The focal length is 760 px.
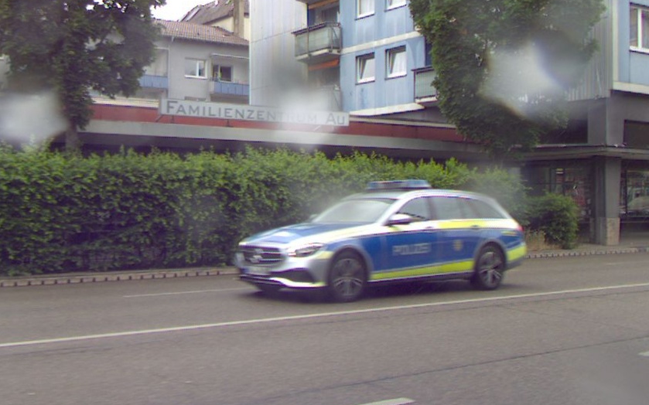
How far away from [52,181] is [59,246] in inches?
47.6

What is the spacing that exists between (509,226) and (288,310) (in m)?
5.04

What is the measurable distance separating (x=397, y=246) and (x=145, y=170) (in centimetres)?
589

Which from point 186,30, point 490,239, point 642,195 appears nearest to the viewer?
point 490,239

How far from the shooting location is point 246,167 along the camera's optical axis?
16413mm

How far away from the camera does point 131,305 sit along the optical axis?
29.5 ft

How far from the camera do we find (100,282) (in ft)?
40.2

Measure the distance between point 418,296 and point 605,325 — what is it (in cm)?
246

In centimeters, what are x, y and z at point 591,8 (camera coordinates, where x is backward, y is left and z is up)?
(-2191, -685, 496)

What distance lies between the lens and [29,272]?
1292 centimetres

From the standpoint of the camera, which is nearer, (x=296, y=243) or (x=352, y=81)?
(x=296, y=243)

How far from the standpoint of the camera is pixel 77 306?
889cm

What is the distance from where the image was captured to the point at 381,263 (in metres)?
11.0

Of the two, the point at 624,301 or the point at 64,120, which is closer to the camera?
the point at 624,301

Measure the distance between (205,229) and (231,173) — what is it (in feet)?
4.10

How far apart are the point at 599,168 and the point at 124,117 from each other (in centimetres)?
1586

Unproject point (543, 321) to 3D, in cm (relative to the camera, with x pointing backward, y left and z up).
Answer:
(-907, -232, -124)

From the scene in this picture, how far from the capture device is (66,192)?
1361 centimetres

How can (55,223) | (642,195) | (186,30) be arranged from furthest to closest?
1. (186,30)
2. (642,195)
3. (55,223)

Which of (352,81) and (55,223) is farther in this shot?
(352,81)

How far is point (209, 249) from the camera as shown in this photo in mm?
15717

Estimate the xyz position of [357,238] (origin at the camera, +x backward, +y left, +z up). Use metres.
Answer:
(-10.73, -0.41, -0.46)

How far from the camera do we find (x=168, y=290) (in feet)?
35.9
